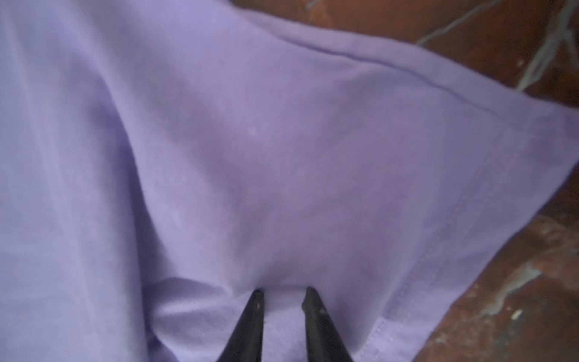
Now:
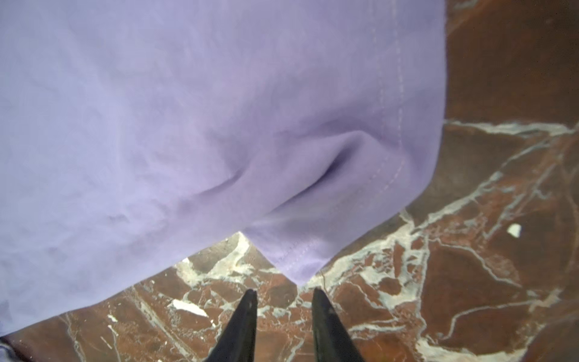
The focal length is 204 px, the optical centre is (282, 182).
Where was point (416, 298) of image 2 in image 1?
out of view
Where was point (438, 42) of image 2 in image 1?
out of view
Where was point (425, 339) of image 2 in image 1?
out of view
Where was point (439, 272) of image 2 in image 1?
out of view
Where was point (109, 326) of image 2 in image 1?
out of view
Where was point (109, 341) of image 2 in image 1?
out of view
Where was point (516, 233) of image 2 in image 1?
out of view
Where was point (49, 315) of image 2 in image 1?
out of view
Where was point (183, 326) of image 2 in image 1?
out of view
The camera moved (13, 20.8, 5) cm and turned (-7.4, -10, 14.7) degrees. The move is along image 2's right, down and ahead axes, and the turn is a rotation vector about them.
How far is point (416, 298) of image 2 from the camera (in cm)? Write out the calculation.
In image 1: out of view, so can't triangulate
Depth by eye ≈ 12.3 cm
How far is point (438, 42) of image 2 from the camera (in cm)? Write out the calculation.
In image 1: out of view, so can't triangulate
Depth by eye ≈ 7.9 cm
